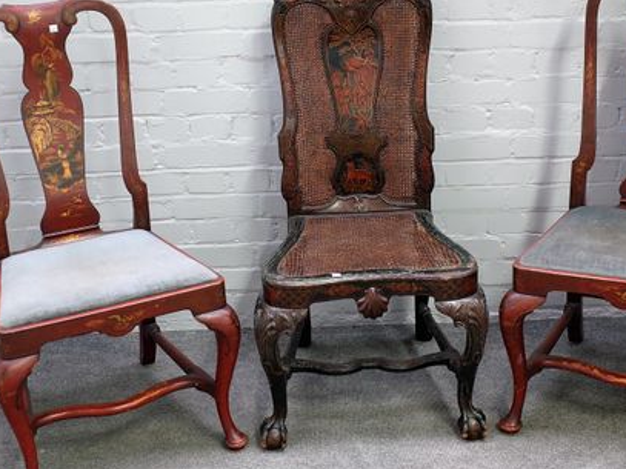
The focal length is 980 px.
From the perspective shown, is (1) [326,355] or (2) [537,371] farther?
(1) [326,355]

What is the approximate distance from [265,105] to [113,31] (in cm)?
47

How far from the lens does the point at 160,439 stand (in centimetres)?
254

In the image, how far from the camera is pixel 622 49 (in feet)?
9.06

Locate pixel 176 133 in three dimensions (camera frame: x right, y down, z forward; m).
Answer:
(-0.40, -0.30, 2.92)

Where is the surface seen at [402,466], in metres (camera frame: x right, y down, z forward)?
(0.22, 0.56, 2.36)

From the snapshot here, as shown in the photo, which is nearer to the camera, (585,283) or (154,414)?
(585,283)

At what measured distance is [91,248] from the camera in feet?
8.23

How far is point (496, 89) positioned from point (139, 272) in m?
1.18

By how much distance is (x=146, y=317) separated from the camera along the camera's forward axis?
2284 mm

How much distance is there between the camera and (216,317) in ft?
7.73

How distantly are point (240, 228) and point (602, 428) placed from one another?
1.22m

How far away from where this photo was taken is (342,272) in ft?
7.63

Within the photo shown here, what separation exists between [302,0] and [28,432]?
1.28 metres

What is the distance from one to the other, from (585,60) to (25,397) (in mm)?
1653

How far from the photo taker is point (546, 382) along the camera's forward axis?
2705mm

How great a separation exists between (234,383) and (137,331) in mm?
480

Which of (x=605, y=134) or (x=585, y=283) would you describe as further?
(x=605, y=134)

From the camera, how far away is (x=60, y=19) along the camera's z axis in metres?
2.51

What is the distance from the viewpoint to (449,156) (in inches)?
115

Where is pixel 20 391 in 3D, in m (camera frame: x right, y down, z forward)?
(-0.65, 0.35, 2.24)
